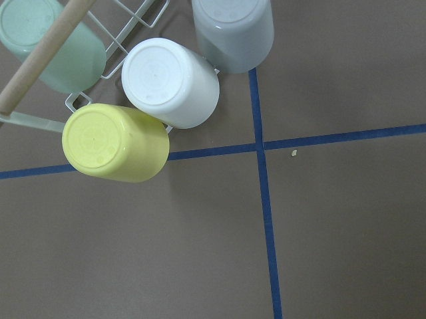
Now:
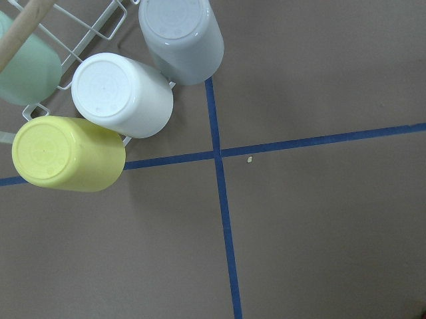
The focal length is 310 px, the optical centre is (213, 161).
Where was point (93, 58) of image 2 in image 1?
[145, 43]
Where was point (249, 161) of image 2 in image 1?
[293, 154]
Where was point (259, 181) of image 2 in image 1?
[304, 175]
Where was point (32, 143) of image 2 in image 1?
[82, 131]
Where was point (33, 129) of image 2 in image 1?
[83, 117]
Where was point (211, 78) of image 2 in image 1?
[256, 67]
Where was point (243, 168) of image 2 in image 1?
[286, 162]
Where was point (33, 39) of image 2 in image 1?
[81, 25]
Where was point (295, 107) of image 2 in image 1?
[345, 98]
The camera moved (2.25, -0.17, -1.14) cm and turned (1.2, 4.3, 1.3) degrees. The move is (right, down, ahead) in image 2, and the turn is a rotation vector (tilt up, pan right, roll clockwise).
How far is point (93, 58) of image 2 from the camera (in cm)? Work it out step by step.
In image 1: (145, 43)
Lens distortion: small
Without the rotation = (145, 43) rotated by (-1.2, -4.3, -1.3) degrees = (118, 50)
Shift in x = 118 - 93 = 25 px
Pixels from centre = 118 - 213 = -95 px
Depth = (focal length · move right - pixels from centre · move ahead) / shift = (310 · 2.25 - (-95) · (-1.14)) / 25 = (697.5 - 108.3) / 25 = 589.2 / 25 = 23.6 cm
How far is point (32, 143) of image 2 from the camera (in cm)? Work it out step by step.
In image 1: (82, 131)
Lens distortion: small
Without the rotation = (82, 131) rotated by (-1.2, -4.3, -1.3) degrees = (53, 140)
Shift in x = 53 - 32 = 21 px
Pixels from centre = 53 - 213 = -160 px
Depth = (focal length · move right - pixels from centre · move ahead) / shift = (310 · 2.25 - (-160) · (-1.14)) / 21 = (697.5 - 182.4) / 21 = 515.1 / 21 = 24.5 cm
